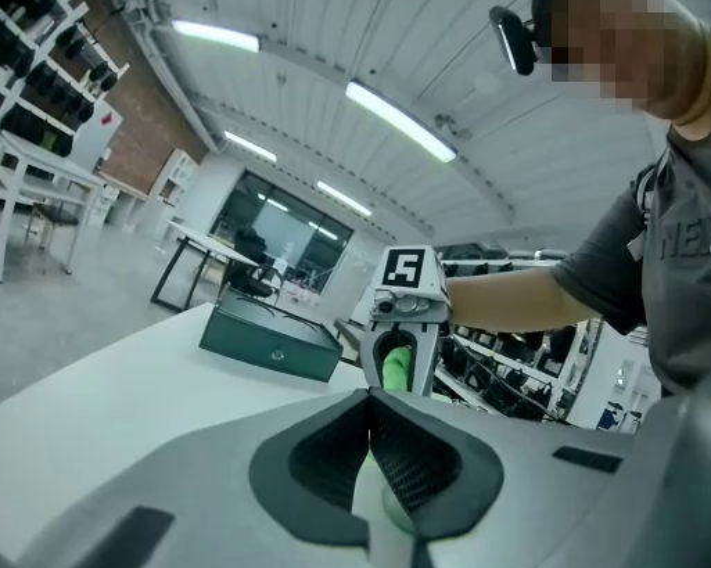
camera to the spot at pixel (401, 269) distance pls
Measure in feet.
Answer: ~0.8 ft
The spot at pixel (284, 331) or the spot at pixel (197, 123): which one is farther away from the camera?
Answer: the spot at pixel (197, 123)
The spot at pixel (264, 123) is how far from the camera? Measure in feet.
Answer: ~10.4 ft
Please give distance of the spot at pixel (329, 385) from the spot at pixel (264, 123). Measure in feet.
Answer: ~14.9 ft
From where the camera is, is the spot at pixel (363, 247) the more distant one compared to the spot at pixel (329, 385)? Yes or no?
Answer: yes
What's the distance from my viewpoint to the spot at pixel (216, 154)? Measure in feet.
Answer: ~14.0 ft
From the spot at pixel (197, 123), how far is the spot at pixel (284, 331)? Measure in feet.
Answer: ~18.3 ft
